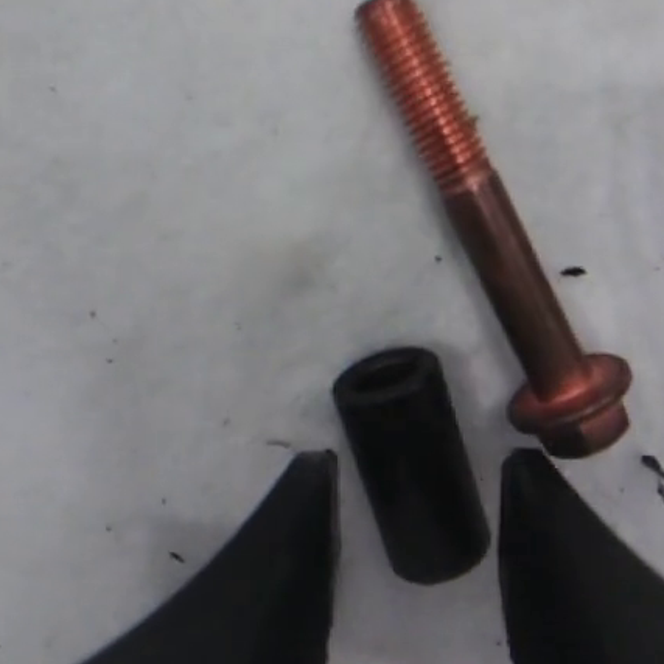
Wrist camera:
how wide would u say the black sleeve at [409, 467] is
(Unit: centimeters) roughly 1.7 cm
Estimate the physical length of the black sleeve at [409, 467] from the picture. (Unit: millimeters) roughly 40 mm
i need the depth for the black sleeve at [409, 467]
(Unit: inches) roughly 4.8 in
